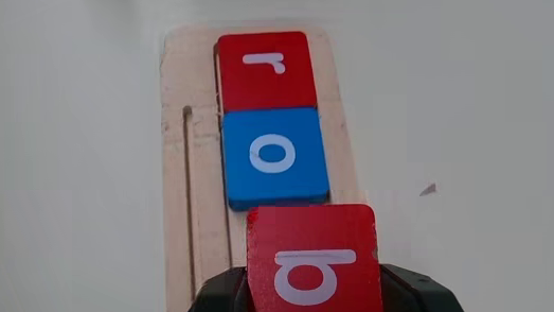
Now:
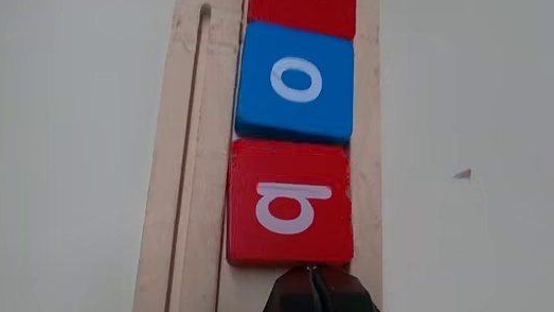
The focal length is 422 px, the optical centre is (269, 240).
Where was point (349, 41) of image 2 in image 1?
[312, 108]
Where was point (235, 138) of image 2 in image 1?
[232, 214]
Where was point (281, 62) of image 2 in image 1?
[256, 141]
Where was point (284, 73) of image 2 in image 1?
[260, 150]
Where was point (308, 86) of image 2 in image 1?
[283, 156]
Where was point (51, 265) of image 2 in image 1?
out of view
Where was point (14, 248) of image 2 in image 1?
out of view
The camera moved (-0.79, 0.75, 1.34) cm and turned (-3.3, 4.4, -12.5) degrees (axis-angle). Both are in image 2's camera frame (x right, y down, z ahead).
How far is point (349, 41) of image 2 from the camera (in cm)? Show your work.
Same point in image 1: (312, 108)
Lens distortion: small
Without the rotation = (312, 108) rotated by (3.3, -4.4, 12.5) degrees = (311, 91)
Disparity in y = 91 - 41 = 50 px
Pixels from centre = 91 - 240 = -149 px
Depth = (focal length * move down - pixels from centre * move ahead) / disparity = (422 * 0.75 - (-149) * 1.34) / 50 = (316.5 - (-199.66)) / 50 = 516.16 / 50 = 10.3 cm
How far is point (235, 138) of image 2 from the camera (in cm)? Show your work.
Same point in image 1: (232, 214)
Lens distortion: small
Without the rotation = (232, 214) rotated by (3.3, -4.4, 12.5) degrees = (208, 178)
Disparity in y = 178 - 138 = 40 px
Pixels from centre = 178 - 240 = -62 px
Depth = (focal length * move down - pixels from centre * move ahead) / disparity = (422 * 0.75 - (-62) * 1.34) / 40 = (316.5 - (-83.08)) / 40 = 399.58 / 40 = 10.0 cm
